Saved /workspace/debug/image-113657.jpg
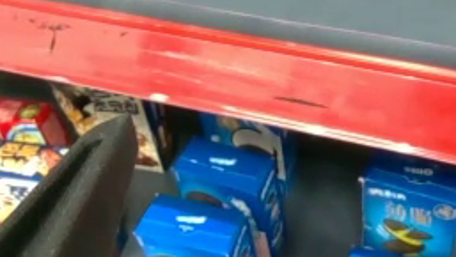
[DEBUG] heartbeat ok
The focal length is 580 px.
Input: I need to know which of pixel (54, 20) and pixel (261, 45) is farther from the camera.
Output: Pixel (54, 20)
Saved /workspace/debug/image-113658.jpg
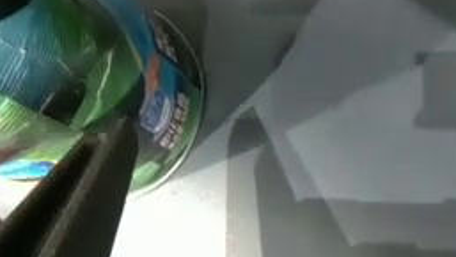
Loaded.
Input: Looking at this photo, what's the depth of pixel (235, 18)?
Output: 21.8 cm
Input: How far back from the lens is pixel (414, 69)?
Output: 19.6 cm
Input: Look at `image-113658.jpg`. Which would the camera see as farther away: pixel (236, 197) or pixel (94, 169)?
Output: Pixel (236, 197)
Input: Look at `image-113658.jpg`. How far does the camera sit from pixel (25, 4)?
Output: 11.0 cm
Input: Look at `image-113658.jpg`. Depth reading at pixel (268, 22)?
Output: 21.4 cm
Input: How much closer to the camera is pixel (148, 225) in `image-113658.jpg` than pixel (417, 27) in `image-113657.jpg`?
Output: 3.2 cm
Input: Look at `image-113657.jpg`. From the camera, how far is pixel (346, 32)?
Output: 24.4 cm
